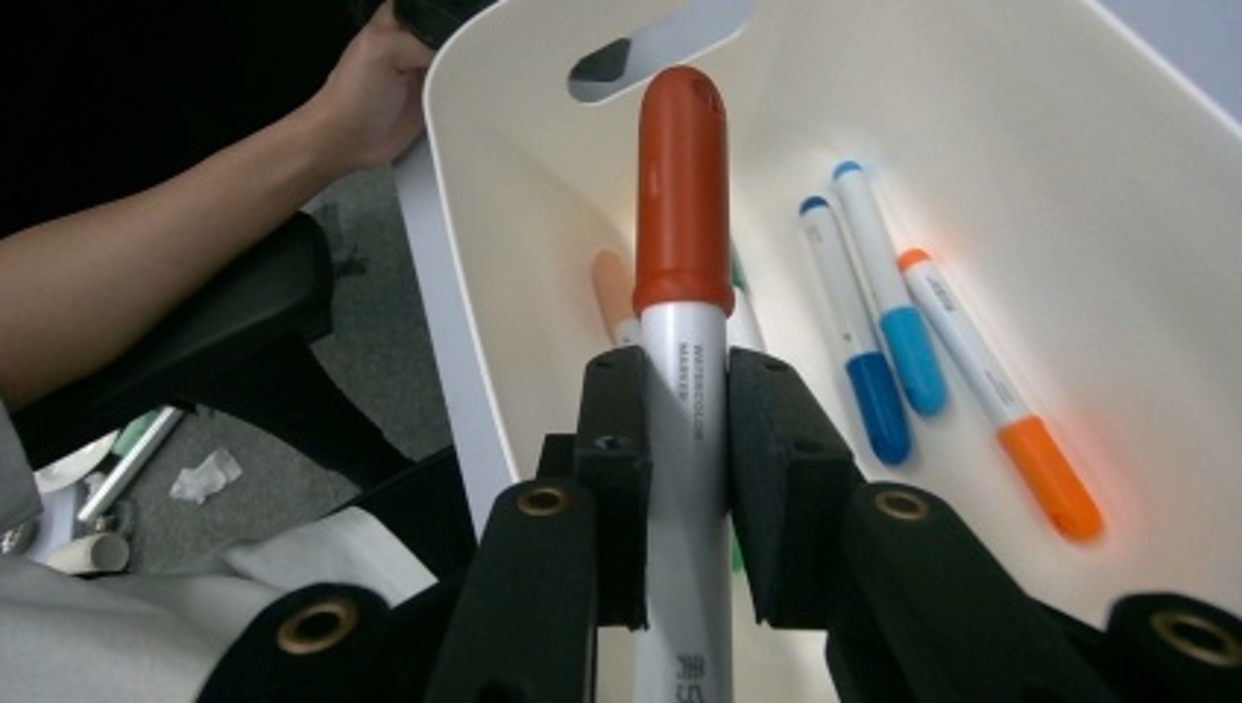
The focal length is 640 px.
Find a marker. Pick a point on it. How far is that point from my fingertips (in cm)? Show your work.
Where the fingertips would meet: at (670, 401), depth ≈ 11.2 cm
Marker: at (1023, 434), depth ≈ 23.9 cm
Forward = object depth - fingertip depth = 23.9 - 11.2 = 12.7 cm
Right of the fingertips ≈ 14.4 cm
Down from the fingertips ≈ 2.2 cm
Total distance = sqrt(forward^2 + right^2 + down^2) = sqrt(12.7^2 + 14.4^2 + 2.2^2) = 19.3 cm
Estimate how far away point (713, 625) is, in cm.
8.8
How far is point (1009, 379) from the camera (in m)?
0.250
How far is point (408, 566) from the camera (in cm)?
39.5
